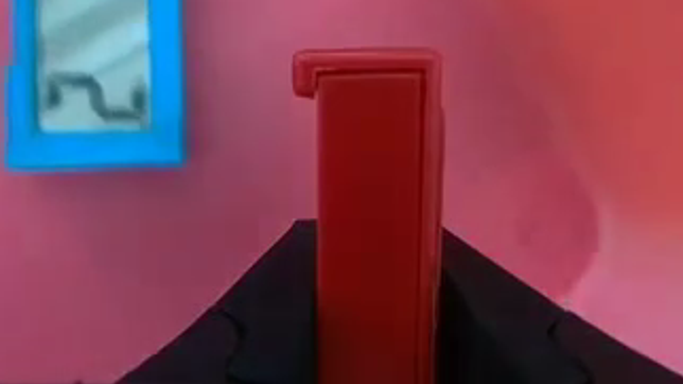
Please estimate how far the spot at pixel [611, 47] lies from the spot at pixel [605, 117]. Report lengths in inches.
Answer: roughly 0.6 in
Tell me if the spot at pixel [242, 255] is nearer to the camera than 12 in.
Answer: yes
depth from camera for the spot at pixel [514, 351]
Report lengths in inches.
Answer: roughly 2.7 in
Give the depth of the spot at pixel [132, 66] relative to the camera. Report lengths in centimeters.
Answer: roughly 13.2 cm
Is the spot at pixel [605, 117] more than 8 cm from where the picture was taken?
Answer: yes
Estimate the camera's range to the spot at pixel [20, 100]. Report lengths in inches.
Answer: roughly 5.0 in
